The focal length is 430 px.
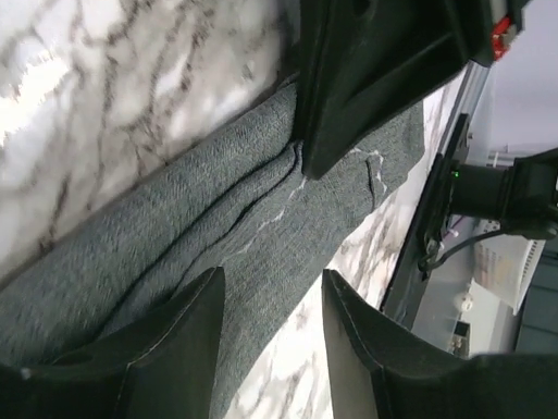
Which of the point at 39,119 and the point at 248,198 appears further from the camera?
the point at 248,198

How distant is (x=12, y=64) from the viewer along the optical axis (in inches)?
3.77

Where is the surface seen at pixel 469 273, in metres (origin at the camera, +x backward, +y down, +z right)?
(-0.898, 0.138, 0.410)

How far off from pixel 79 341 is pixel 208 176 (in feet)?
0.208

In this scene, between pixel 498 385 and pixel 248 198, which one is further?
pixel 248 198

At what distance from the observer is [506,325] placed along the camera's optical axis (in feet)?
7.174

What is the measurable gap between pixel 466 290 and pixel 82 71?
3.085ft

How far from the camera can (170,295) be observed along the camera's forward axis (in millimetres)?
137

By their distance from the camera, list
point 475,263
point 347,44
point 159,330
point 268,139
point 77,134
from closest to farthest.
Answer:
point 159,330 < point 77,134 < point 347,44 < point 268,139 < point 475,263

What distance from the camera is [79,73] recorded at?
109 mm

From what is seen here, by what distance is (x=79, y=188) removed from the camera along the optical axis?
0.114 meters

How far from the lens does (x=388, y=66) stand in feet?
0.536

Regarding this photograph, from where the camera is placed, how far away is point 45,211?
107 millimetres

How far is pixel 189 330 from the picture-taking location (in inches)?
3.79

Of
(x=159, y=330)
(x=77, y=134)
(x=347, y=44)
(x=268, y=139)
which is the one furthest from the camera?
(x=268, y=139)

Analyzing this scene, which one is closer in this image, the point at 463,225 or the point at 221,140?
the point at 221,140

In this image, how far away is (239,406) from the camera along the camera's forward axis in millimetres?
204

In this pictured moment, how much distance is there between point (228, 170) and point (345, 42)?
5.9 centimetres

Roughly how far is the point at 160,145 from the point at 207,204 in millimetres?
26

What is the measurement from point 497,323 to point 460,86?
6.846 ft

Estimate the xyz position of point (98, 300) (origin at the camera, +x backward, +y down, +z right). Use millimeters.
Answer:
(-117, 25, -50)

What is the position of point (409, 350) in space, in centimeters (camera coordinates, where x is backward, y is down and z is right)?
(-7.5, 2.6, 2.4)
